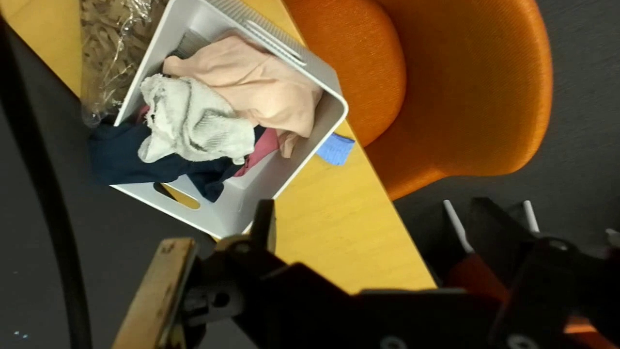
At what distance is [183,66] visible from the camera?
0.61 metres

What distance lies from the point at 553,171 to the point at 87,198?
6.172 ft

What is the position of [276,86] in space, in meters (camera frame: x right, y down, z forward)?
(-0.057, -0.151, 0.601)

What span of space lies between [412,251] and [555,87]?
1093 millimetres

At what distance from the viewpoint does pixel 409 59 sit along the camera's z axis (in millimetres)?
932

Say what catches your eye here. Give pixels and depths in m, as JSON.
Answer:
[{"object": "peach shirt", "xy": [271, 92], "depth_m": 0.602}, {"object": "dark blue shirt", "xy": [125, 154], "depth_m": 0.608}, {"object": "pale grey-white cloth", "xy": [199, 121], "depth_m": 0.582}]

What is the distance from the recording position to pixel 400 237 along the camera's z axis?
0.90 meters

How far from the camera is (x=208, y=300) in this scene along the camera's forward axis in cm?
10.3

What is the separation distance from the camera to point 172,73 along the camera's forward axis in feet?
2.00

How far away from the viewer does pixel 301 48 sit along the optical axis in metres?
0.61

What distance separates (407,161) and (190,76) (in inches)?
24.89

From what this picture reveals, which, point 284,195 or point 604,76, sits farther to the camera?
point 604,76

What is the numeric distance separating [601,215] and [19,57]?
236.7 cm

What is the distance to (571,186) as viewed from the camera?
172.8cm

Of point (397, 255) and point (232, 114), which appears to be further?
point (397, 255)

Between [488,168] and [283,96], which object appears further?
[488,168]

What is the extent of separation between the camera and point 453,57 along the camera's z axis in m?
0.75

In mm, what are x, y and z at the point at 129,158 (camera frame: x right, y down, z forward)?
(-313, -30, 615)
